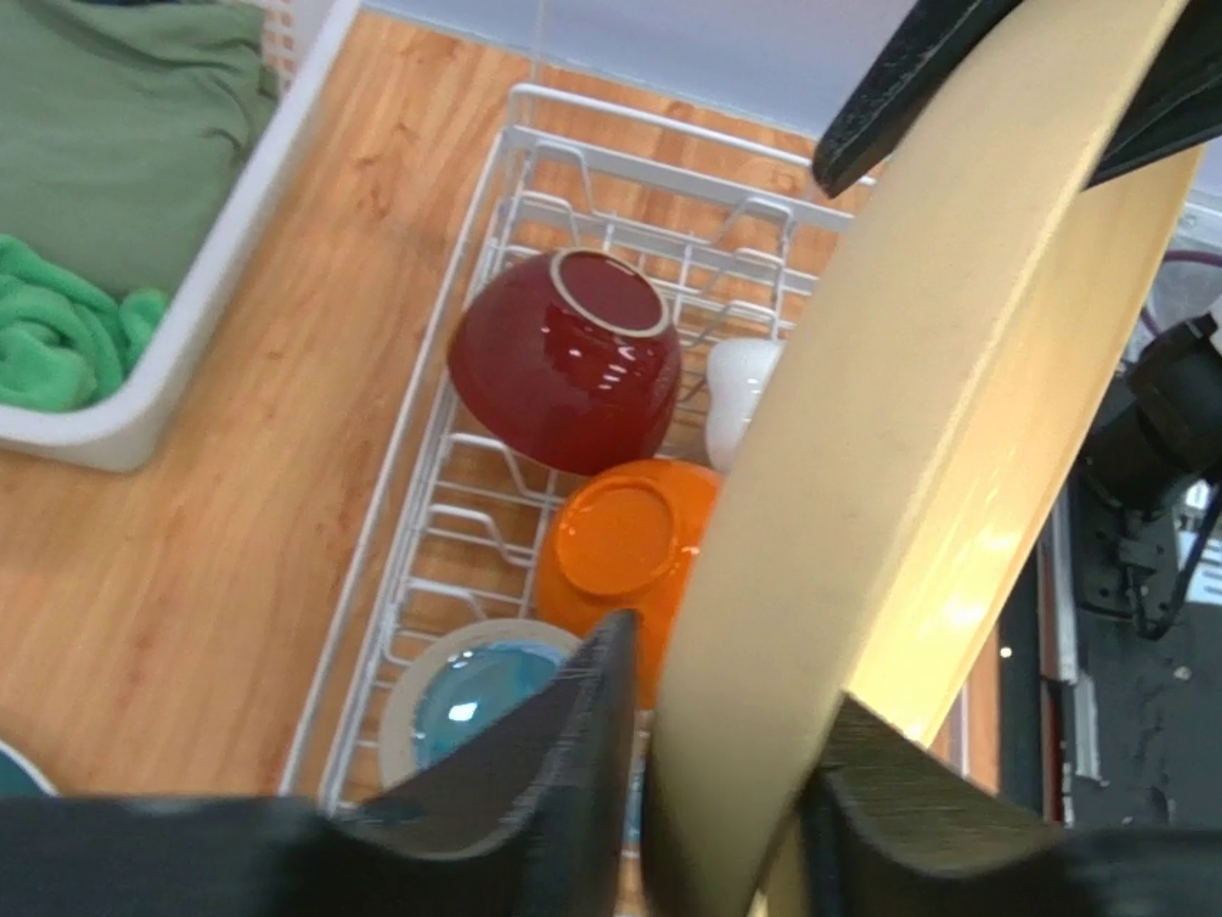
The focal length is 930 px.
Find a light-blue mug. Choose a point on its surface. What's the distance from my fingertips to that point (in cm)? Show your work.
Where the fingertips would meet: pixel (694, 644), depth ≈ 14.9 cm
Light-blue mug: pixel (478, 693), depth ≈ 31.0 cm
Forward = object depth − fingertip depth = 31.0 − 14.9 = 16.1 cm
Right of the fingertips ≈ -7.3 cm
Down from the fingertips ≈ 3.7 cm
Distance = √(forward² + right² + down²) = √(16.1² + (-7.3)² + 3.7²) = 18.1 cm
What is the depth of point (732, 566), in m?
0.097
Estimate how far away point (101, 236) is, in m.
0.486
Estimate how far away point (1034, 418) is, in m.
0.219
